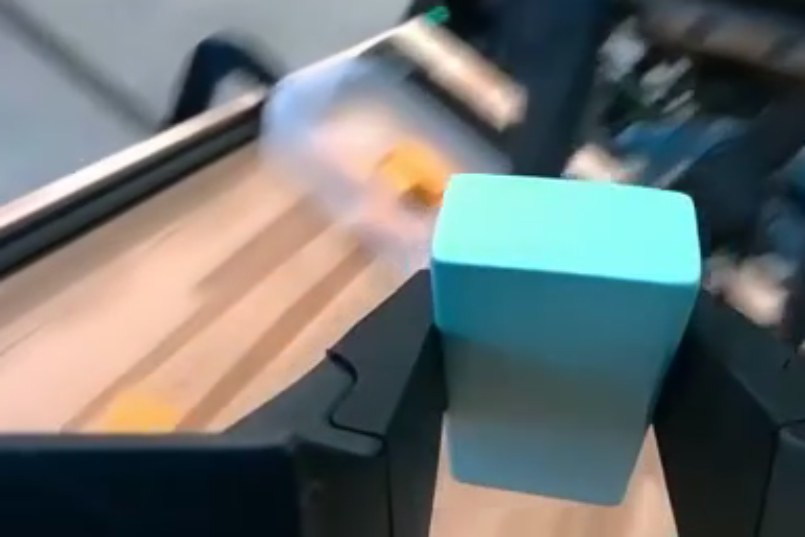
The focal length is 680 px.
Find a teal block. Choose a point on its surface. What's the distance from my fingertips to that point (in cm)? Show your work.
Where the fingertips would meet: pixel (544, 306), depth ~ 11.0 cm
Teal block: pixel (563, 354), depth ~ 8.2 cm
Ahead = object depth - fingertip depth = 8.2 - 11.0 = -2.8 cm
Right of the fingertips ~ 0.0 cm
Down from the fingertips ~ 0.1 cm
Distance = sqrt(ahead**2 + right**2 + down**2) = sqrt((-2.8)**2 + 0.0**2 + 0.1**2) = 2.8 cm
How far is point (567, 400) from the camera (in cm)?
8.9
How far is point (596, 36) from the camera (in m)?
0.152
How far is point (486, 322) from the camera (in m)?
0.080
